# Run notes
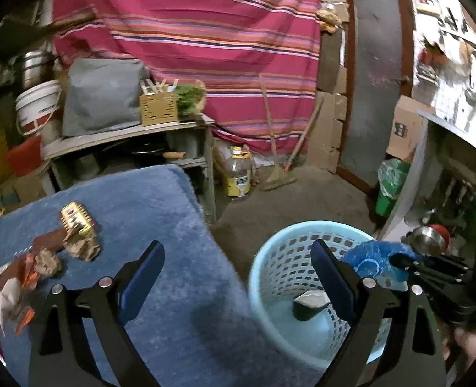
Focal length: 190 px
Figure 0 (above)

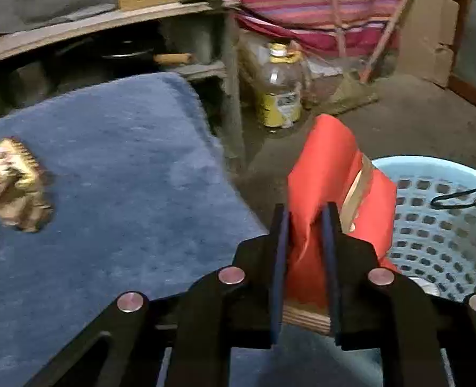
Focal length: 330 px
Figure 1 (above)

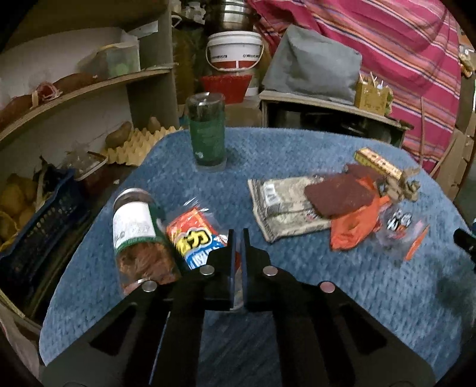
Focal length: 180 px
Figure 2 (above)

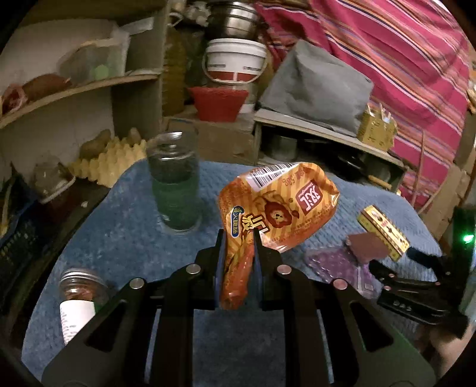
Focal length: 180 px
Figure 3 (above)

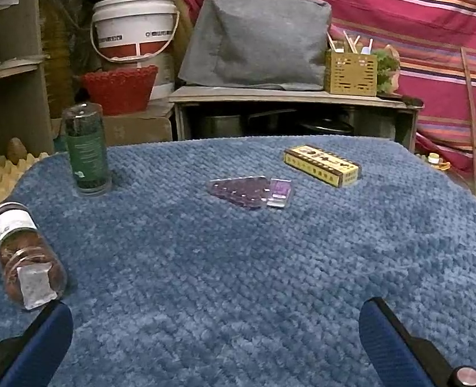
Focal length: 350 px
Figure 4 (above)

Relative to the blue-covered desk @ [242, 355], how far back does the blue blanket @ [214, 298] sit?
58mm.
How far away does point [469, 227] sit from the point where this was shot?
372mm.
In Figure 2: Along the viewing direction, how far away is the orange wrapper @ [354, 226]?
180mm.
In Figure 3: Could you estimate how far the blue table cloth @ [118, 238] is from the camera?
205mm.
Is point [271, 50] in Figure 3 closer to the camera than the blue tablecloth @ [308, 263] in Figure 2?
No.
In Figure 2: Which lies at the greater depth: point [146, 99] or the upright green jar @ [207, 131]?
Point [146, 99].
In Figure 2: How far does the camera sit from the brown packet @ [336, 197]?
208mm.
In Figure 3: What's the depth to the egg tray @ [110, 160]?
497mm.
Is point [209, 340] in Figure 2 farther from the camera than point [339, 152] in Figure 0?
No.
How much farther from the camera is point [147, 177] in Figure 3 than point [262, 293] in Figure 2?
257mm.
